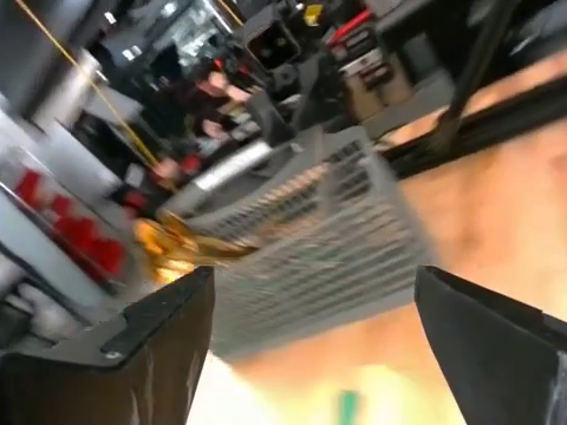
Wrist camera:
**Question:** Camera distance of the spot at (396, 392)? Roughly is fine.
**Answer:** 331mm

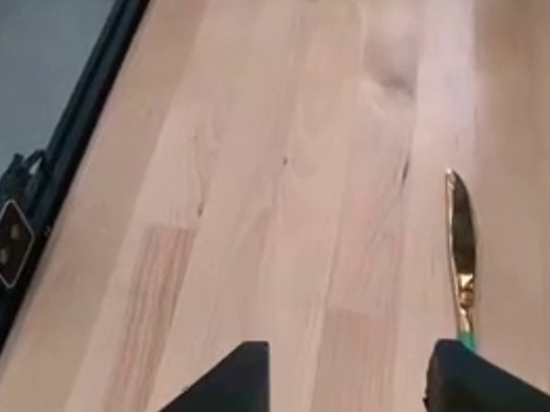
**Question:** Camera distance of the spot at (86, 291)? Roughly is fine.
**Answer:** 437mm

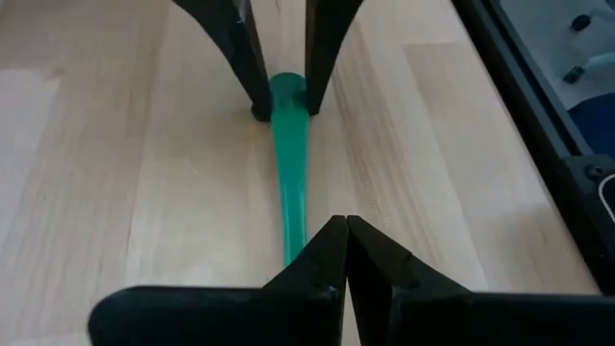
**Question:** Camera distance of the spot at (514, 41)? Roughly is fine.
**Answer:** 184mm

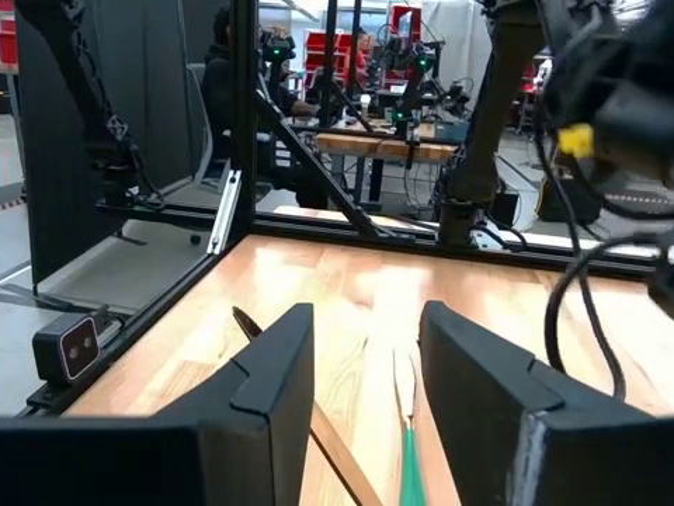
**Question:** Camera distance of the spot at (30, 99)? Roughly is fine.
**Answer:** 2167mm

